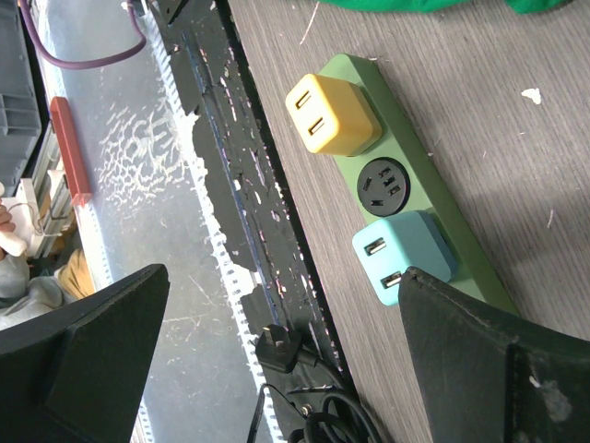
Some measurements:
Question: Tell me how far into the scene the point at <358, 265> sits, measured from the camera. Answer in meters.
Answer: About 0.304 meters

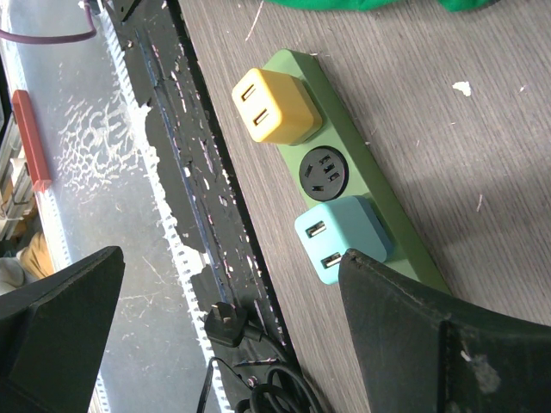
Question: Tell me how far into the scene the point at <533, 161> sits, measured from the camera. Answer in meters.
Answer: About 0.202 meters

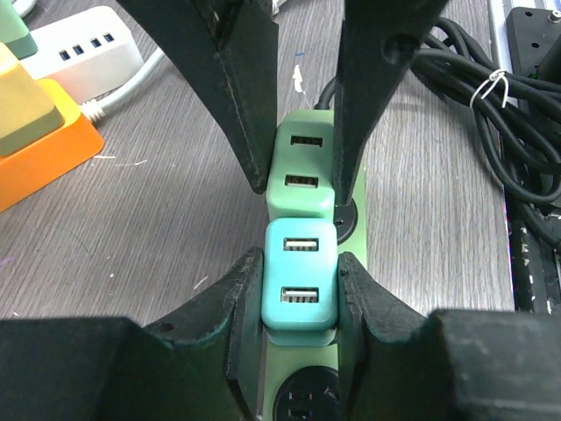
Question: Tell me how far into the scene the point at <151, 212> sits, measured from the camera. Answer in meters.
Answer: About 0.237 meters

